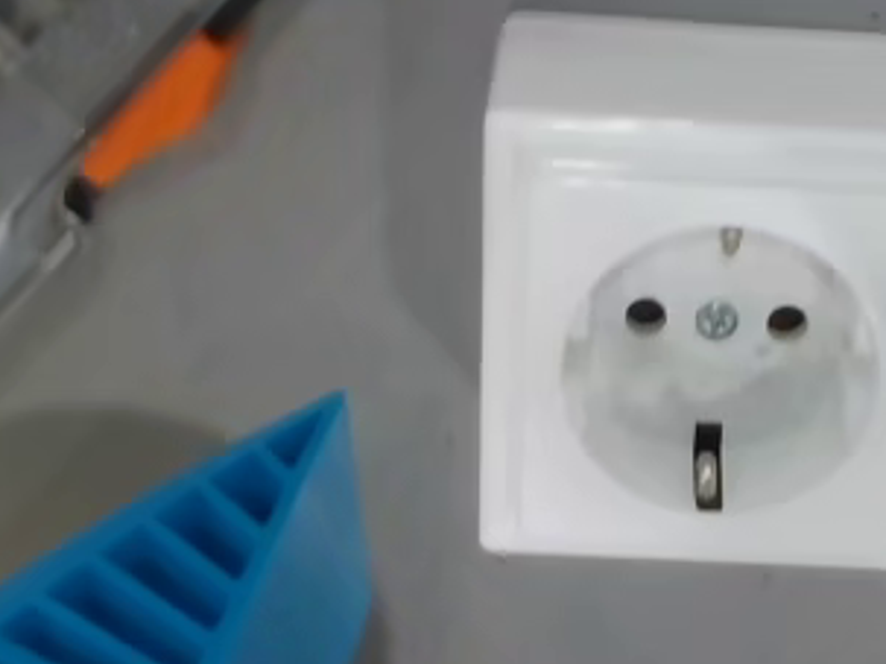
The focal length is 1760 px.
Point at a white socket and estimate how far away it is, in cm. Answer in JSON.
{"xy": [729, 212], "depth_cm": 21.4}
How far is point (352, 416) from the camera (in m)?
0.279
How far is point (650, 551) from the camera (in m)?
0.237
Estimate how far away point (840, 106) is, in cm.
22.3
